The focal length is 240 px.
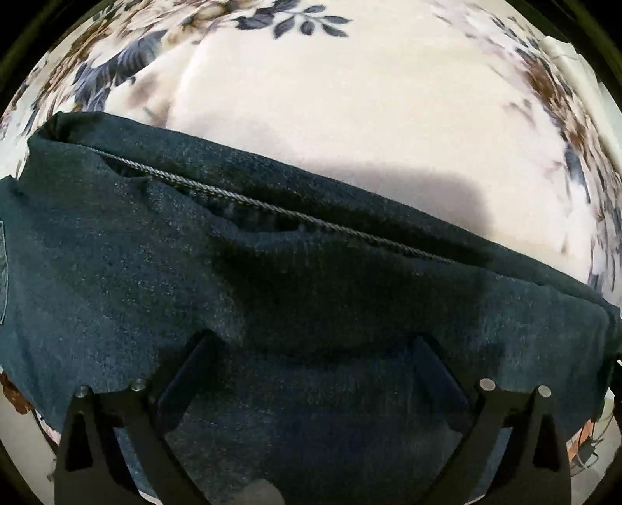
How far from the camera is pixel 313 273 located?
0.292 ft

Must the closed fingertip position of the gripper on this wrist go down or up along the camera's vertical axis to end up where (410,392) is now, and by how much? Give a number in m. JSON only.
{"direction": "down", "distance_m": 0.026}

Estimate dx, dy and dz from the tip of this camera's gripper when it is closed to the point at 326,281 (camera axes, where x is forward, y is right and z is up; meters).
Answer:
(-0.041, 0.005, 0.028)

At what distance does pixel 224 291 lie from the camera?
0.298ft

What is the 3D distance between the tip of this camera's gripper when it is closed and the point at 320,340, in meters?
0.038

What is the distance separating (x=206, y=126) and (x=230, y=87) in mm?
24

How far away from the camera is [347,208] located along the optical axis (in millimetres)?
87

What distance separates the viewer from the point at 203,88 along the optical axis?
0.279ft

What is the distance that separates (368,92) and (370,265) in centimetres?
8.0

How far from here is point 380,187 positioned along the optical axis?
87 mm

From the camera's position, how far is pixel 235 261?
0.089 m

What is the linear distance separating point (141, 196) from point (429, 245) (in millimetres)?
131

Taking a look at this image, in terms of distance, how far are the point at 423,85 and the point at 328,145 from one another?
6.7 centimetres

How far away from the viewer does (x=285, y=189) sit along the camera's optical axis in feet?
0.283

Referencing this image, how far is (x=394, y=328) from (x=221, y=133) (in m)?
0.112

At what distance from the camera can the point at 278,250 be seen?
0.087 m

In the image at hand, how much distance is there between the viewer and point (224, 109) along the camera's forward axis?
86 millimetres

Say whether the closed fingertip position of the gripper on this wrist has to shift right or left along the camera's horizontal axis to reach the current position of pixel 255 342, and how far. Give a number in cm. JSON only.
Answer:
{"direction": "left", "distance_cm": 2.4}

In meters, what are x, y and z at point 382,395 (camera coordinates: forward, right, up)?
(0.092, 0.031, -0.060)

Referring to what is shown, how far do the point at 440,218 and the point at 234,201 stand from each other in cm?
8.7

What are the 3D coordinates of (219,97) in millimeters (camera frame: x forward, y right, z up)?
(85, -45, 78)

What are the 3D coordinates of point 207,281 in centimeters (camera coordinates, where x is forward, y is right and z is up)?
(9.0, -4.4, -0.8)
